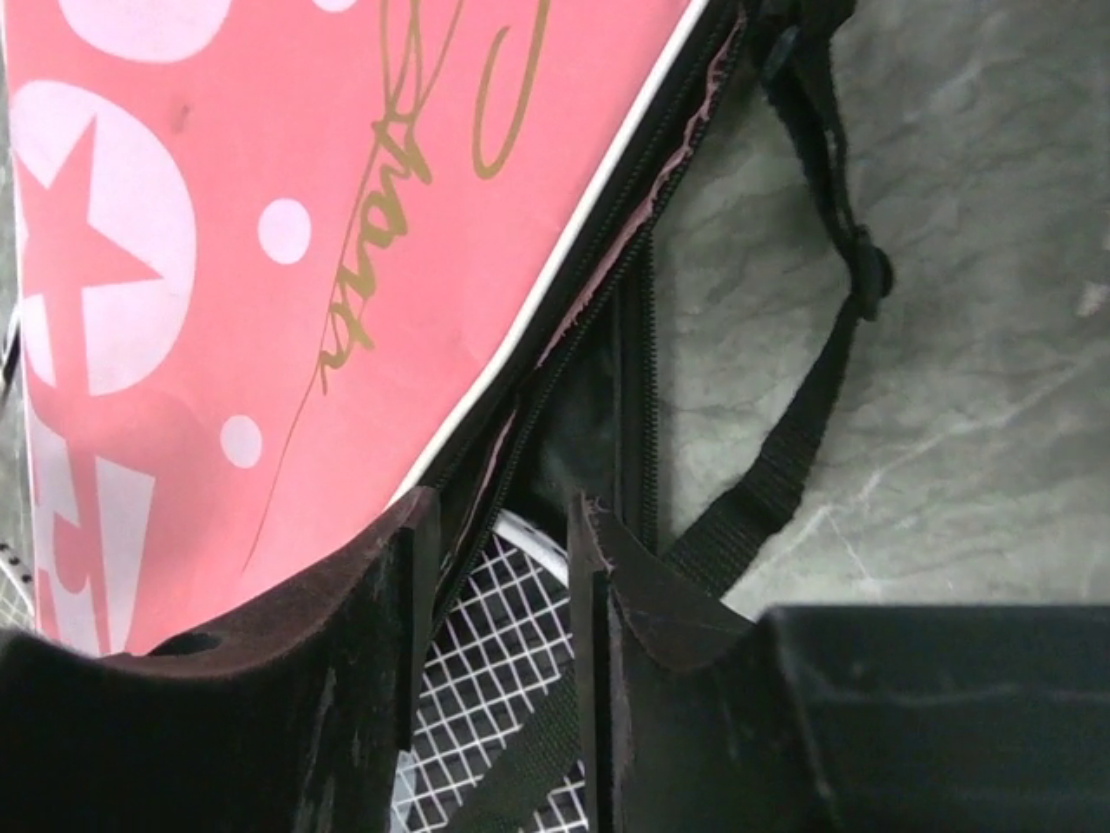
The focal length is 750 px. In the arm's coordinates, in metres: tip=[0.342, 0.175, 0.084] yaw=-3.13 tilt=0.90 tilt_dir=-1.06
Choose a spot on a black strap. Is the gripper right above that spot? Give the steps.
Black strap: pixel (711, 554)
Spot straight below the gripper: (636, 460)
Error right in the image ~ 0.021 m
Error up in the image ~ -0.023 m
Image right, in the arm's axes = (cos(yaw), sin(yaw)) = (cos(-3.13), sin(-3.13)) = (-1.000, -0.012)
Image up, in the arm's axes = (-sin(yaw), cos(yaw)) = (0.012, -1.000)
Move = error right * image right + error up * image up = 0.021 * (-1.000, -0.012) + (-0.023) * (0.012, -1.000) = (-0.021, 0.023) m
Target = tip + move = (0.342, 0.175) + (-0.021, 0.023) = (0.321, 0.198) m
Distance to move = sqrt((-0.021)**2 + 0.023**2) = 0.031 m
Lined up (within 0.02 m)? 0.031 >= 0.02, so no
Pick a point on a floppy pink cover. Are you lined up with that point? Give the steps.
Floppy pink cover: pixel (307, 163)
Spot straight below the gripper: (636, 460)
Error right in the image ~ -0.075 m
Error up in the image ~ 0.079 m
Image right, in the arm's axes = (cos(yaw), sin(yaw)) = (cos(-3.13), sin(-3.13)) = (-1.000, -0.012)
Image up, in the arm's axes = (-sin(yaw), cos(yaw)) = (0.012, -1.000)
Move = error right * image right + error up * image up = -0.075 * (-1.000, -0.012) + 0.079 * (0.012, -1.000) = (0.076, -0.078) m
Target = tip + move = (0.342, 0.175) + (0.076, -0.078) = (0.418, 0.097) m
Distance to move = sqrt(0.076**2 + (-0.078)**2) = 0.109 m
Lined up (within 0.02 m)? 0.109 >= 0.02, so no
